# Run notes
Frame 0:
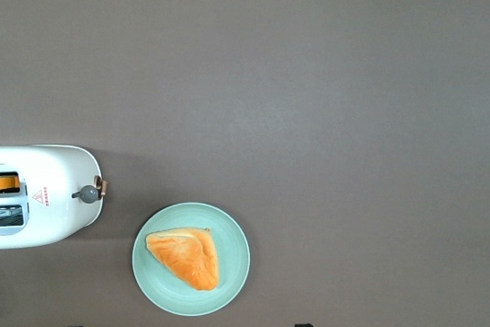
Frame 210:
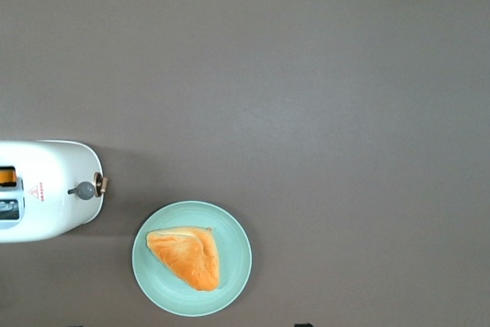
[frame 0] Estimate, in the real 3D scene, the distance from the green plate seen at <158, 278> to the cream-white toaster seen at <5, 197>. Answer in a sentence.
The vector from the green plate seen at <158, 278> to the cream-white toaster seen at <5, 197> has a length of 278 mm.
